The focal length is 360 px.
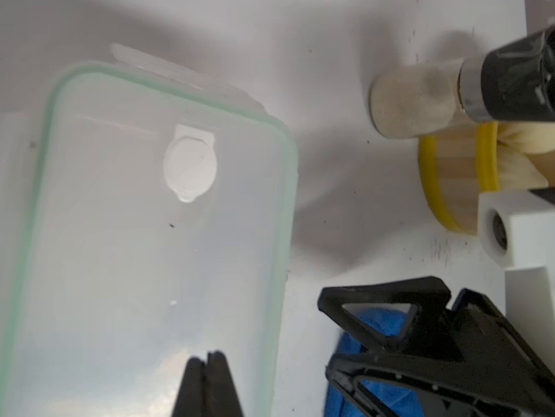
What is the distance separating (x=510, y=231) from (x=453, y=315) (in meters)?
0.07

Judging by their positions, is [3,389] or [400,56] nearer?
[3,389]

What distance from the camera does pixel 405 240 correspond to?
0.41 m

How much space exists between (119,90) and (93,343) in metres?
0.10

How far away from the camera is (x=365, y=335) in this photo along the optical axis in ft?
0.83

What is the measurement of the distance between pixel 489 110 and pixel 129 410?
30.5 centimetres

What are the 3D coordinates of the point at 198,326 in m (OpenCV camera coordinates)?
(-0.039, 0.053, 0.176)

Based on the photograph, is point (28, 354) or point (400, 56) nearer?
point (28, 354)

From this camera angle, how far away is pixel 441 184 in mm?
410

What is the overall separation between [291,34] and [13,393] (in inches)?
11.44

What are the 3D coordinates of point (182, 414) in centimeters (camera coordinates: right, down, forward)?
(-2.0, 3.9, 7.5)

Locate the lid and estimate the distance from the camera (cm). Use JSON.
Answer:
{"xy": [151, 251], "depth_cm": 15.8}

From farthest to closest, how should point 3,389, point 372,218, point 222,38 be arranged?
point 372,218, point 222,38, point 3,389

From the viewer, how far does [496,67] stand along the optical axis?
0.29 m

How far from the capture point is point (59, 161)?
129 mm

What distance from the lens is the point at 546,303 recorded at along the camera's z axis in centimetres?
19.1

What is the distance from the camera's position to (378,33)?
37.0 cm

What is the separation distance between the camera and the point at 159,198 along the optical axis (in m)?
0.16
